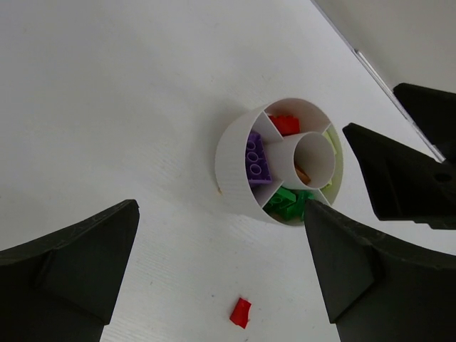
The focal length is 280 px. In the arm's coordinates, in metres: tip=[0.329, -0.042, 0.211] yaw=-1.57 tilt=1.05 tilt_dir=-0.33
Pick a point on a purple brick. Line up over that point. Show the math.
Purple brick: pixel (258, 174)
Spot straight below the gripper: (142, 200)
Offset right in the picture ~ 0.106 m
Offset up in the picture ~ 0.028 m
Picture right, in the arm's axes = (cos(yaw), sin(yaw)) = (cos(-1.57), sin(-1.57)) = (0.001, -1.000)
Picture up, in the arm's axes = (-sin(yaw), cos(yaw)) = (1.000, 0.001)
Move = offset right * picture right + offset up * picture up = 0.106 * (0.001, -1.000) + 0.028 * (1.000, 0.001) = (0.028, -0.106) m
New position = tip + move = (0.329, -0.042) + (0.028, -0.106) = (0.357, -0.148) m
Distance to move = sqrt(0.028**2 + (-0.106)**2) = 0.110 m
Already lined up (within 0.02 m)? 0.110 >= 0.02, so no
